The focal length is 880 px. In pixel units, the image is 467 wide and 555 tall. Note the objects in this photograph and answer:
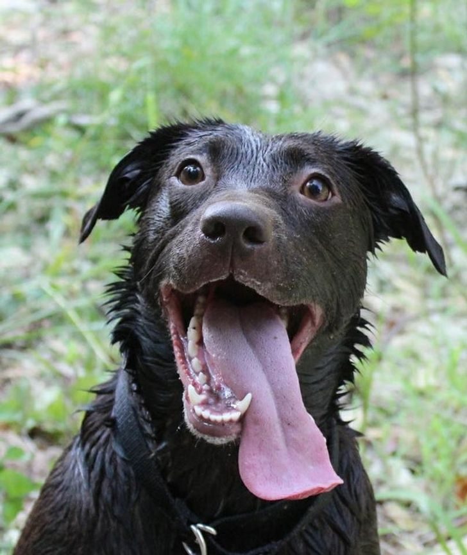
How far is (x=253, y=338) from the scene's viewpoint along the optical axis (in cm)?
228

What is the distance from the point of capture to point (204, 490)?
8.07ft

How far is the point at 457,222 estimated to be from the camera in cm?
609

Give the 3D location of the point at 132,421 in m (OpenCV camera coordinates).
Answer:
(-0.28, 0.40, 2.45)

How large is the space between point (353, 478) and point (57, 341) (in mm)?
2309

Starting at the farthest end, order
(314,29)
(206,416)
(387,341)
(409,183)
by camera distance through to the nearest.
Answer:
(314,29)
(409,183)
(387,341)
(206,416)

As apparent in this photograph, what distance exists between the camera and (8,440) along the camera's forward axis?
3.71 meters

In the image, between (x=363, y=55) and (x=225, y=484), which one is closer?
(x=225, y=484)

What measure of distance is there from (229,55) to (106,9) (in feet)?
4.87

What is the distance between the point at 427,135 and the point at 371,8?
1.23 meters

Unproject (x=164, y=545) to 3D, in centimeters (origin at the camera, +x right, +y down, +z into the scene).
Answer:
(-19, 73, 240)

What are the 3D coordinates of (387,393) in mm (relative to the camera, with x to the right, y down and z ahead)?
(772, 584, 4438)

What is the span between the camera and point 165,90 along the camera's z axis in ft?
19.0

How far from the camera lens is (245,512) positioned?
2439 millimetres

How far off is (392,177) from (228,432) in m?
1.01

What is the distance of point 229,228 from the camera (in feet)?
6.73

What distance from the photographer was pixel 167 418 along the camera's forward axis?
2521 millimetres

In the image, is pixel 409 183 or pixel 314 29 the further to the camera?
pixel 314 29

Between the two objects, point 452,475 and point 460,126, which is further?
point 460,126

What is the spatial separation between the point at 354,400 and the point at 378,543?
1.72m

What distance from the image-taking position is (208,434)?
210 centimetres

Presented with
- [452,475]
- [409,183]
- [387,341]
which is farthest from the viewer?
[409,183]

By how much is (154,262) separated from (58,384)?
6.23 ft
